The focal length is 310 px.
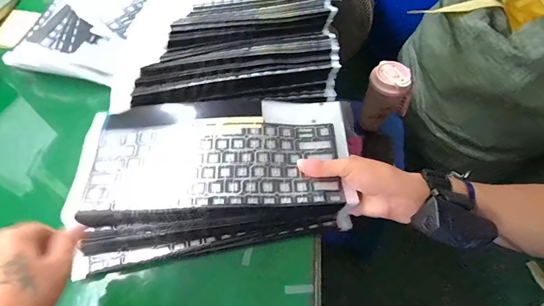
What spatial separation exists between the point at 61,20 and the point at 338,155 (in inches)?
19.31

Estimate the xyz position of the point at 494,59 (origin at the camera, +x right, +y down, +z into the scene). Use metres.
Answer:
(0.457, -0.192, 0.645)

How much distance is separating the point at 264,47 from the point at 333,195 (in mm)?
275

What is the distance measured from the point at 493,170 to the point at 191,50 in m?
0.829

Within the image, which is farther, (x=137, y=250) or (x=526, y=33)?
(x=526, y=33)

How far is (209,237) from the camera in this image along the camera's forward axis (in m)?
0.366

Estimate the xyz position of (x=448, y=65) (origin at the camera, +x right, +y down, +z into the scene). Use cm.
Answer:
(42.5, -21.2, 75.9)

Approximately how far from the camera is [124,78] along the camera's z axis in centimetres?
49.4

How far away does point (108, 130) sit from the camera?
396 millimetres

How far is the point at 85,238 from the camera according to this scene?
350 millimetres

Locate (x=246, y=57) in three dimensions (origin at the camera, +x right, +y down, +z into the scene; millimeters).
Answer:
(-38, -145, 477)

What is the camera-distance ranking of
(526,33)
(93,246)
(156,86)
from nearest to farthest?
(93,246)
(156,86)
(526,33)

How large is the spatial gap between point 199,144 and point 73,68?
28.4 cm

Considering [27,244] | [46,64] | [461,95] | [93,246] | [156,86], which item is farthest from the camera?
[461,95]

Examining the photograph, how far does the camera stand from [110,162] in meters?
0.372

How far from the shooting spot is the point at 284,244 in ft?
1.215

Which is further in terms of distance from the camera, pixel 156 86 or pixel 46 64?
pixel 46 64

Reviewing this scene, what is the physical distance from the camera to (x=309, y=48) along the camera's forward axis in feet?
1.660

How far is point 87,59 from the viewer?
49.2cm

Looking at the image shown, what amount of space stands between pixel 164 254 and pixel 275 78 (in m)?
0.281

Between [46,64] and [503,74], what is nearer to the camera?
[46,64]

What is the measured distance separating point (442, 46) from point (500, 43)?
0.174 metres

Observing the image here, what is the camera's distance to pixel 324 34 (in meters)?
0.567
